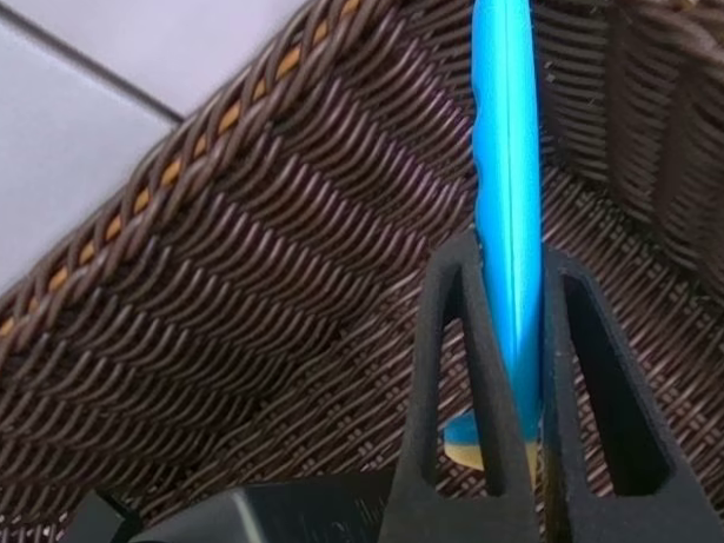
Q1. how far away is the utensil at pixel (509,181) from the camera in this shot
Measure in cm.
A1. About 11.2 cm

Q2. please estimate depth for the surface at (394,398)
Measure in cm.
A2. About 26.4 cm

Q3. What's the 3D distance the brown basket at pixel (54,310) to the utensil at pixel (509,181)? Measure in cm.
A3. About 14.2 cm

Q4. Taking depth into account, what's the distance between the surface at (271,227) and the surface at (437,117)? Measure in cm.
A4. About 6.0 cm

